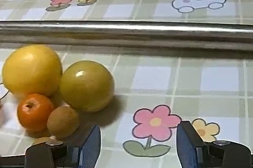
Operator: From this photo, how wide is the greenish round fruit at pixel <87, 84>? Report lengths in centimeters. Leave out the unit.
Robot: 5.1
Operator: From the camera, how far is the greenish round fruit at pixel <87, 84>? Report lengths in centimeters. Leave out the unit.
Robot: 27.9
Operator: Between the brown fruit at pixel <64, 121> and the long metal pole at pixel <196, 36>, which is nearer the lens?
Robot: brown fruit
